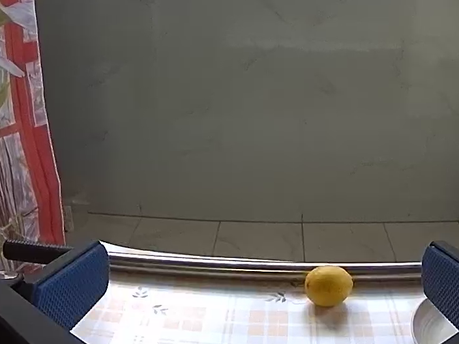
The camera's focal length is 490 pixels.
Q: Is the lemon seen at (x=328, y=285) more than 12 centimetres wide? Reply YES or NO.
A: NO
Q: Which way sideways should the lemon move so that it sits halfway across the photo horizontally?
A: Left
